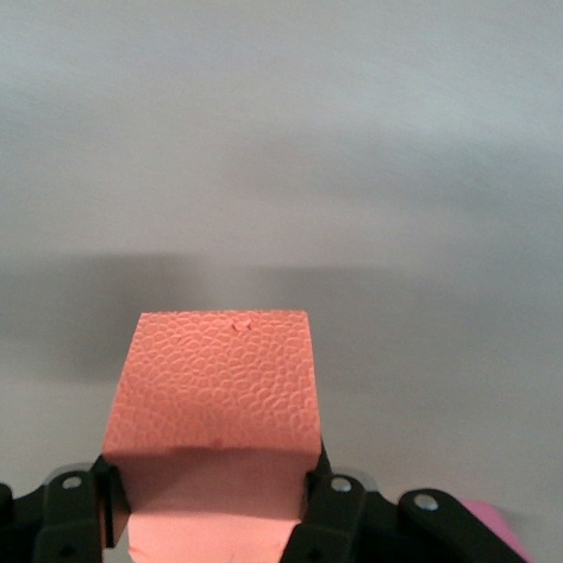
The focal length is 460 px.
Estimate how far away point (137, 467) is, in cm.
12.2
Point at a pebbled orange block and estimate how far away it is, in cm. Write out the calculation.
Location: (214, 440)
Edge pixels: (105, 436), (319, 436)
Size in the image = 319 − 105 = 214 px
True size ≈ 5.7 cm
Depth = focal length × true size ÷ size in the image = 460 × 5.7 ÷ 214 = 12.3 cm
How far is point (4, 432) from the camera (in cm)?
28.2
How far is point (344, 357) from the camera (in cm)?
28.7
